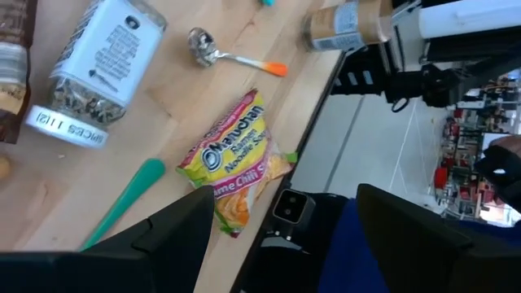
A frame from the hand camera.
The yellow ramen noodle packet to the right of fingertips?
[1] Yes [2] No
2
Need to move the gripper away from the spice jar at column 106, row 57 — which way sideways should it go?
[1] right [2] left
1
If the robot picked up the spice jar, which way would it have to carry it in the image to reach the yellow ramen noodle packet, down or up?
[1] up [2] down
2
